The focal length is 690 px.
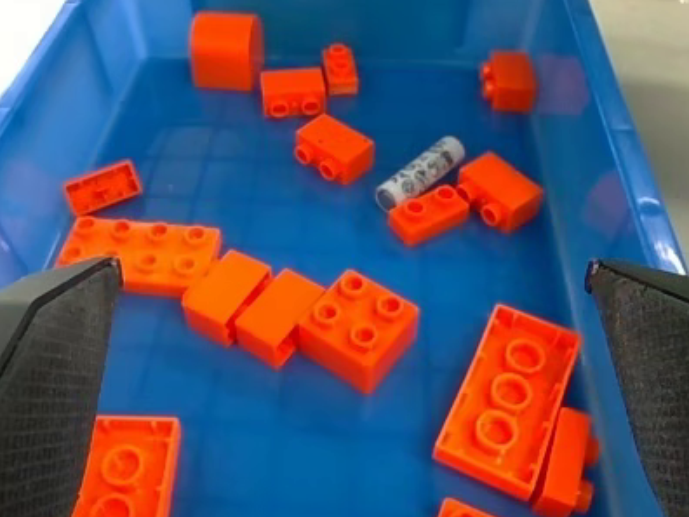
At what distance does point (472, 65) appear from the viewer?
347 mm

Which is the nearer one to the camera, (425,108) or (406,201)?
(406,201)

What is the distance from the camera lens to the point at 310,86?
31.7cm

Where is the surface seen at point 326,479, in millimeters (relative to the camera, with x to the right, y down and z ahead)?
(-6, 68, 213)

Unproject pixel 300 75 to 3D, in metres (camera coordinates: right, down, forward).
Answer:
(-0.021, -0.087, 0.321)

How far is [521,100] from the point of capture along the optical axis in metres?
0.320

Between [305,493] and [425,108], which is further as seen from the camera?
[425,108]

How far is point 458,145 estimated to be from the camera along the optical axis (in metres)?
0.292

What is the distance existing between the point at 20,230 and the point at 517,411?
185mm

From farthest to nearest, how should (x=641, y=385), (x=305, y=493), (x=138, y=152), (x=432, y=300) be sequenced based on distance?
(x=138, y=152), (x=432, y=300), (x=305, y=493), (x=641, y=385)

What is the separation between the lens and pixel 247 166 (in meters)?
0.302

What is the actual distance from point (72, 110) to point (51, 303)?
0.770ft

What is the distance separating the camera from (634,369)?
95mm

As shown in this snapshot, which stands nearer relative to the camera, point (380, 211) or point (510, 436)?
point (510, 436)

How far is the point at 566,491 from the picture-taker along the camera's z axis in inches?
7.86

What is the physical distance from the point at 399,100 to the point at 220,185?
10.0 cm

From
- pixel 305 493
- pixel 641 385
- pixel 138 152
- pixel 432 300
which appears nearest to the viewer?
pixel 641 385

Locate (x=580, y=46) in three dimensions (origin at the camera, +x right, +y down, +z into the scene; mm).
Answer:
(93, -84, 273)

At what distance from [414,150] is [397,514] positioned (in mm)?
162

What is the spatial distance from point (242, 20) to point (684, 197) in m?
0.214

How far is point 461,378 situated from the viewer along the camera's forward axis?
235 mm

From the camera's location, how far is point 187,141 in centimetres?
31.2

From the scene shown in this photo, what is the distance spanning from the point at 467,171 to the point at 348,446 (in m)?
0.122
